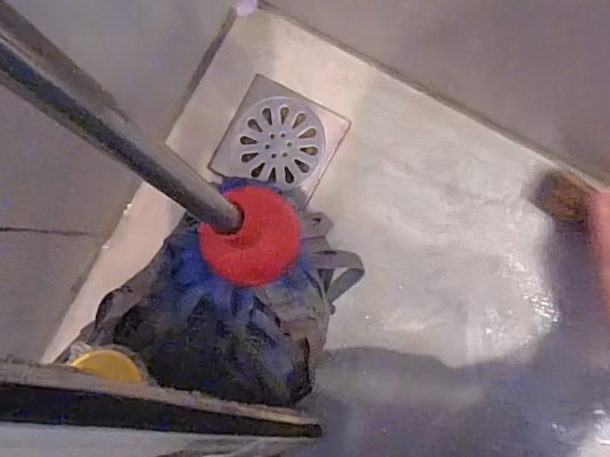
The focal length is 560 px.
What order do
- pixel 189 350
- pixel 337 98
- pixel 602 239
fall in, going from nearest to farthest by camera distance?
1. pixel 602 239
2. pixel 189 350
3. pixel 337 98

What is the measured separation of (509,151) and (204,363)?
1.031ft

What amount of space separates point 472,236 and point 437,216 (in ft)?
0.111

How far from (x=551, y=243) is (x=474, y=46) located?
0.181 m

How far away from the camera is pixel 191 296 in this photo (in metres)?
0.460

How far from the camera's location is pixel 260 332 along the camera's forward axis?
459 mm

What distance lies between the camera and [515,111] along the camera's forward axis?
0.485 m

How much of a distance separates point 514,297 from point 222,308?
248 mm

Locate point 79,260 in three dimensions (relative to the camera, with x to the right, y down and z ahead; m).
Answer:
(-0.206, 0.030, 0.520)

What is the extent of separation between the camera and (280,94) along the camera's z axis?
20.51 inches

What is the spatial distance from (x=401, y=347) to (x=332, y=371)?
0.065 m

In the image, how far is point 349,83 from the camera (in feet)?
1.669

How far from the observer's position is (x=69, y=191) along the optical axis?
48.2 centimetres

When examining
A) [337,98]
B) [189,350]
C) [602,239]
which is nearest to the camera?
[602,239]

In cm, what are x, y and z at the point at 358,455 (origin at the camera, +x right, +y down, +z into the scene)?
(4.7, 20.2, 49.9)

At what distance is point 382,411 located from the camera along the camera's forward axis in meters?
0.500

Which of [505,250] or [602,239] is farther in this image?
[505,250]

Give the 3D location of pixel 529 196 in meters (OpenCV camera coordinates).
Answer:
(0.192, -0.028, 0.480)

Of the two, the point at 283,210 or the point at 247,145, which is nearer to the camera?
the point at 283,210

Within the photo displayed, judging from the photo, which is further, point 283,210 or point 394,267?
point 394,267

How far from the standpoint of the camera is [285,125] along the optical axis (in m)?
0.519

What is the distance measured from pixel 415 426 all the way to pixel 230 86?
351 millimetres

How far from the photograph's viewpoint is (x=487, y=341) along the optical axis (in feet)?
1.596
